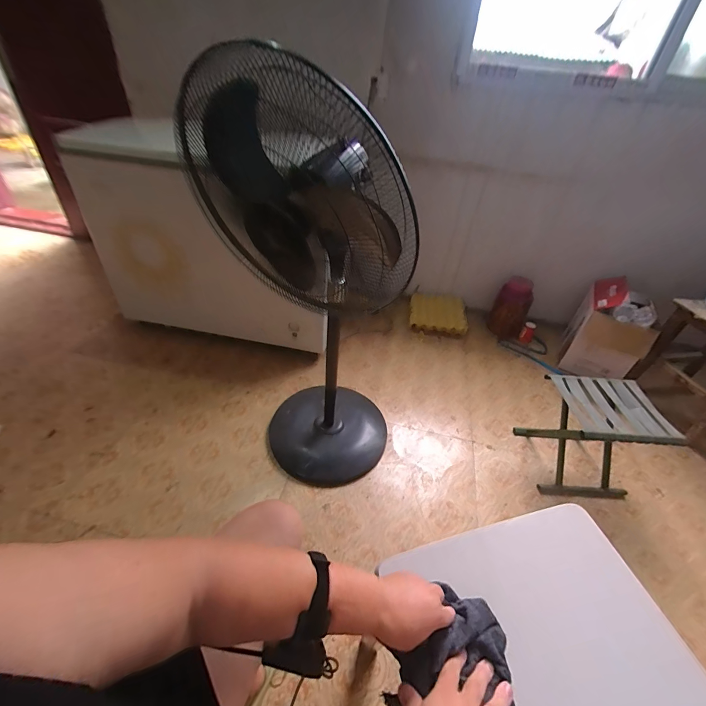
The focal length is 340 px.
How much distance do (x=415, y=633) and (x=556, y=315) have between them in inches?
69.85

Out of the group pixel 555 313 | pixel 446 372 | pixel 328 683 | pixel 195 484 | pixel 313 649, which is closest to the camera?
pixel 313 649

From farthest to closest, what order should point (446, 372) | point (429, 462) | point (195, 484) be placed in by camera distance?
point (446, 372) → point (429, 462) → point (195, 484)

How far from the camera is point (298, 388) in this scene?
1.392 meters

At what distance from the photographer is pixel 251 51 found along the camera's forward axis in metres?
0.428

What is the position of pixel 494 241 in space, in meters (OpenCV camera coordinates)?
(0.704, -0.557, 1.698)

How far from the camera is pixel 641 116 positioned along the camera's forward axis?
1273 millimetres

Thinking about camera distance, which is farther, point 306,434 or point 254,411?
point 254,411

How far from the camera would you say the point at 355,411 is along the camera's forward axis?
125.2 cm

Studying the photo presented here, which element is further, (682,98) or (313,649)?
(682,98)

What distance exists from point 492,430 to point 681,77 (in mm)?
1381

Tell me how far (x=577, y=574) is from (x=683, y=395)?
1.301m

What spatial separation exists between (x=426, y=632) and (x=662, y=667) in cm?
36.1

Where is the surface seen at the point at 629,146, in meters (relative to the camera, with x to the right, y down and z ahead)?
(1.096, -0.819, 1.351)

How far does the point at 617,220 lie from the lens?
5.038 feet

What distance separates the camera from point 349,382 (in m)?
1.447

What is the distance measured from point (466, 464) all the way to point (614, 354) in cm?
81.2

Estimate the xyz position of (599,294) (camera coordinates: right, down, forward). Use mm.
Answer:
(1070, -255, 1477)

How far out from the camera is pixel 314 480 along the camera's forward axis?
1.064 m

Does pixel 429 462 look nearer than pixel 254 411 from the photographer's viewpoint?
Yes

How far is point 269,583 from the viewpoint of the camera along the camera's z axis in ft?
1.134

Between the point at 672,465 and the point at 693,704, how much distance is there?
98.3 centimetres

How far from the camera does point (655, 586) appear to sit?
2.951ft
